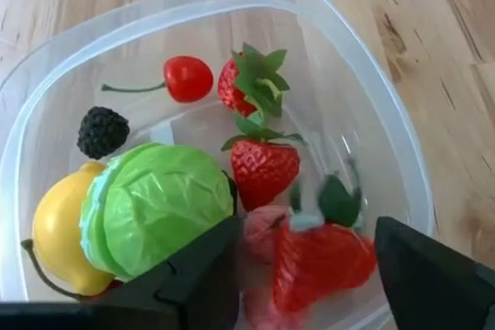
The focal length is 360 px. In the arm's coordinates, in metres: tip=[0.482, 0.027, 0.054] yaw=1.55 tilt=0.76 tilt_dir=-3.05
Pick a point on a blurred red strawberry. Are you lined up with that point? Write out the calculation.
Blurred red strawberry: at (321, 263)
Where the gripper would land, going straight down: (317, 245)
Offset right in the image ≈ 0.001 m
Offset up in the image ≈ -0.005 m
Image right, in the arm's axes = (cos(yaw), sin(yaw)) = (cos(1.55), sin(1.55)) = (0.021, 1.000)
Image up, in the arm's axes = (-sin(yaw), cos(yaw)) = (-1.000, 0.021)
Move = offset right × image right + offset up × image up = 0.001 × (0.021, 1.000) + (-0.005) × (-1.000, 0.021) = (0.005, 0.001) m
Target = tip + move = (0.482, 0.027) + (0.005, 0.001) = (0.487, 0.028) m
Distance to move = √(0.005² + 0.001²) = 0.005 m
Lined up (within 0.02 m)? 0.005 < 0.02, so yes
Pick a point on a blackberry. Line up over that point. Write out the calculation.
Blackberry: at (101, 132)
Where the gripper would land, going straight down: (317, 245)
Offset right in the image ≈ -0.105 m
Offset up in the image ≈ 0.063 m
Image right, in the arm's axes = (cos(yaw), sin(yaw)) = (cos(1.55), sin(1.55)) = (0.021, 1.000)
Image up, in the arm's axes = (-sin(yaw), cos(yaw)) = (-1.000, 0.021)
Move = offset right × image right + offset up × image up = -0.105 × (0.021, 1.000) + 0.063 × (-1.000, 0.021) = (-0.065, -0.104) m
Target = tip + move = (0.482, 0.027) + (-0.065, -0.104) = (0.417, -0.077) m
Distance to move = √((-0.065)² + (-0.104)²) = 0.123 m
Lined up before the move (within 0.02 m)? 0.123 ≥ 0.02, so no
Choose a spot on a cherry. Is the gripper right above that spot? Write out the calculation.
Cherry: at (188, 77)
Where the gripper would land, going straight down: (317, 245)
Offset right in the image ≈ -0.063 m
Offset up in the image ≈ 0.092 m
Image right, in the arm's axes = (cos(yaw), sin(yaw)) = (cos(1.55), sin(1.55)) = (0.021, 1.000)
Image up, in the arm's axes = (-sin(yaw), cos(yaw)) = (-1.000, 0.021)
Move = offset right × image right + offset up × image up = -0.063 × (0.021, 1.000) + 0.092 × (-1.000, 0.021) = (-0.093, -0.061) m
Target = tip + move = (0.482, 0.027) + (-0.093, -0.061) = (0.389, -0.034) m
Distance to move = √((-0.093)² + (-0.061)²) = 0.111 m
Lined up (within 0.02 m)? 0.111 ≥ 0.02, so no
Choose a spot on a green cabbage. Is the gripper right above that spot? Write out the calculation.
Green cabbage: at (156, 209)
Where the gripper would land, going straight down: (317, 245)
Offset right in the image ≈ -0.051 m
Offset up in the image ≈ 0.009 m
Image right, in the arm's axes = (cos(yaw), sin(yaw)) = (cos(1.55), sin(1.55)) = (0.021, 1.000)
Image up, in the arm's axes = (-sin(yaw), cos(yaw)) = (-1.000, 0.021)
Move = offset right × image right + offset up × image up = -0.051 × (0.021, 1.000) + 0.009 × (-1.000, 0.021) = (-0.010, -0.051) m
Target = tip + move = (0.482, 0.027) + (-0.010, -0.051) = (0.472, -0.024) m
Distance to move = √((-0.010)² + (-0.051)²) = 0.052 m
Lined up (within 0.02 m)? 0.052 ≥ 0.02, so no
